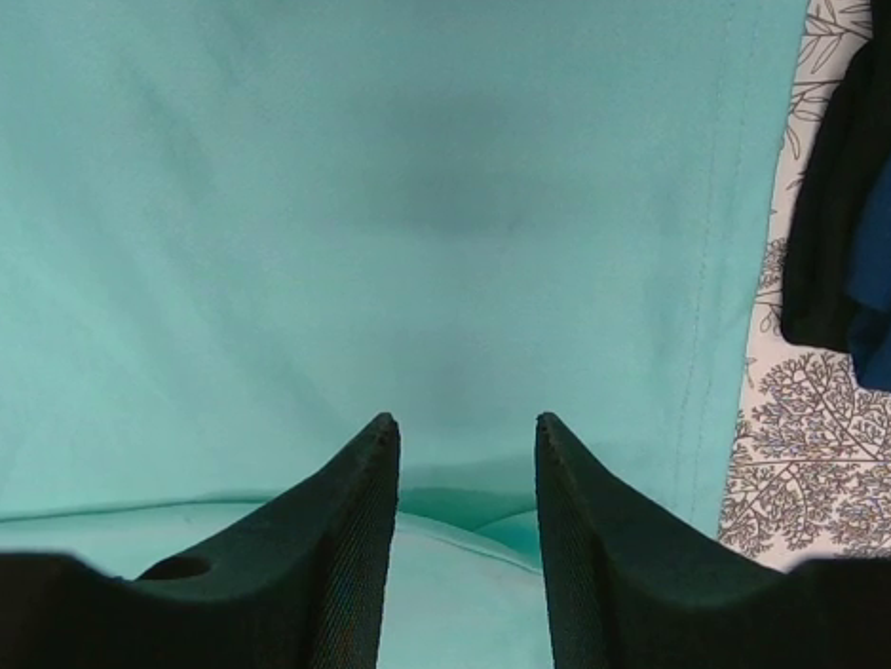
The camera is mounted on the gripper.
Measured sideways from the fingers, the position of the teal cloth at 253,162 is 0.057 m to the left.
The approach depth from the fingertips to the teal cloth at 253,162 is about 0.079 m.
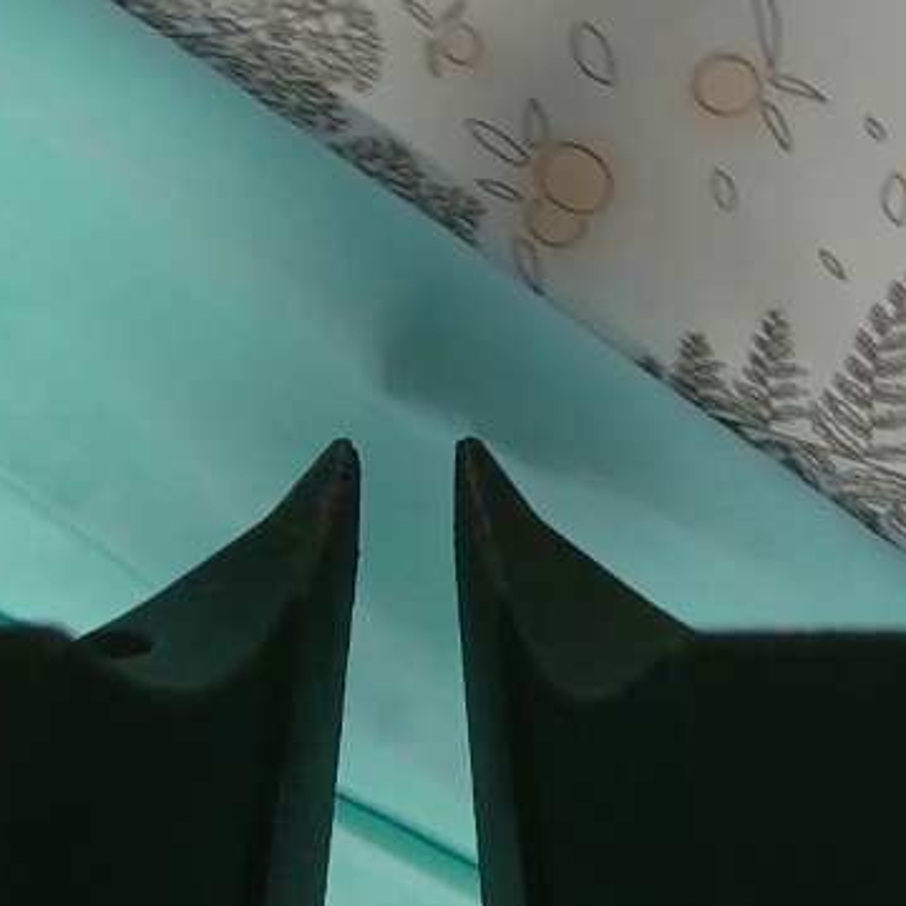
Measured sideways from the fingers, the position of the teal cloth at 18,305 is 0.069 m to the left.
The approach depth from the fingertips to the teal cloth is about 0.035 m.
